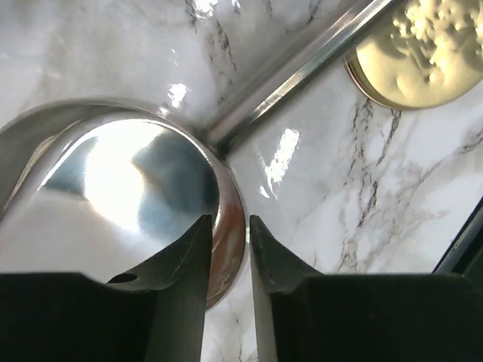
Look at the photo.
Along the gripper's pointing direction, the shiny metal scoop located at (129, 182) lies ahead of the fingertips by 2.2 centimetres.
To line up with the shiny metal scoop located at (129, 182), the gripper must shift left.
